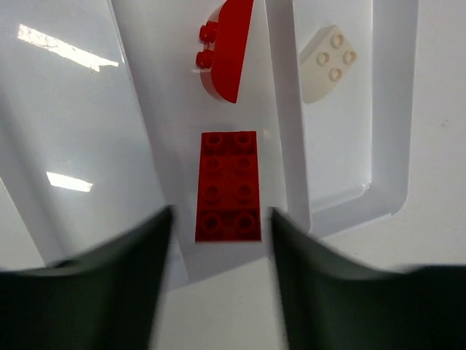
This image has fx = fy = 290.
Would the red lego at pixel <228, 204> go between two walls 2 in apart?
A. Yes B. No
A. Yes
